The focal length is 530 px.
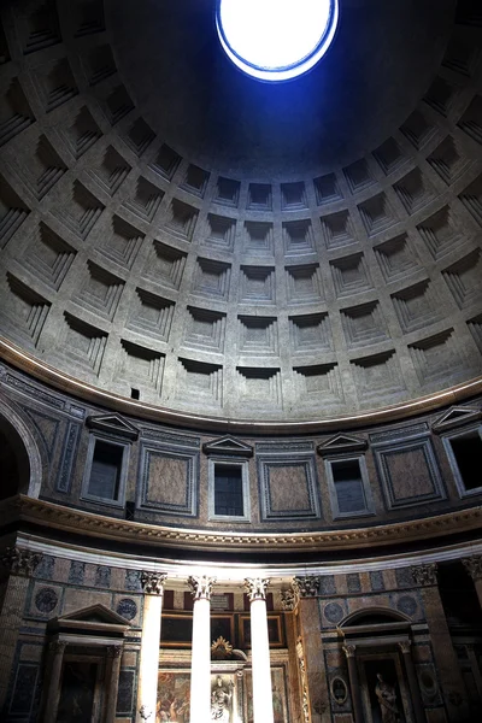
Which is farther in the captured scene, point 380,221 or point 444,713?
point 380,221

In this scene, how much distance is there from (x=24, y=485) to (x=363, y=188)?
16.8 metres

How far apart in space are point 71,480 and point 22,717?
6134 millimetres

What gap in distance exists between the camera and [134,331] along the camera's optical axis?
20656 millimetres

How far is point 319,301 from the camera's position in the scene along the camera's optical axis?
22.4 m

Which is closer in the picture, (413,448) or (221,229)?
(413,448)

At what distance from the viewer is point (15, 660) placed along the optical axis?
1293cm

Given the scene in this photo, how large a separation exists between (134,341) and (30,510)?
779 cm

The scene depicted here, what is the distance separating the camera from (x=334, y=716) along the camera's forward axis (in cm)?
1489

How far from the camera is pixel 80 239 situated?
19516mm

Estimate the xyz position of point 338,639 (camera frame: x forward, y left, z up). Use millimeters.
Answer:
(16141, -2972, -8510)

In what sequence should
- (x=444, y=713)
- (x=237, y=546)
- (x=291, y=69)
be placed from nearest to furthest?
(x=444, y=713)
(x=237, y=546)
(x=291, y=69)

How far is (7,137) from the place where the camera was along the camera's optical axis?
16500 millimetres

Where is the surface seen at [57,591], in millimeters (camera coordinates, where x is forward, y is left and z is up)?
(14414, 5028, -6281)

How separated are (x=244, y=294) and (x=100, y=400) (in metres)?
7.92

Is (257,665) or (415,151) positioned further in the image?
(415,151)

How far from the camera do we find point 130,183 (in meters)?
20.3

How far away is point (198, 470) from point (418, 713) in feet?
31.8

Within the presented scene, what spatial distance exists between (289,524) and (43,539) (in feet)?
26.5

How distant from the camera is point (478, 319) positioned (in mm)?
19703

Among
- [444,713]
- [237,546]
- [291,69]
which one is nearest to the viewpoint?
[444,713]

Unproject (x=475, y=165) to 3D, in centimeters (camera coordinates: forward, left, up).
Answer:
(1892, -842, 703)

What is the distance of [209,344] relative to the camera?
21953mm
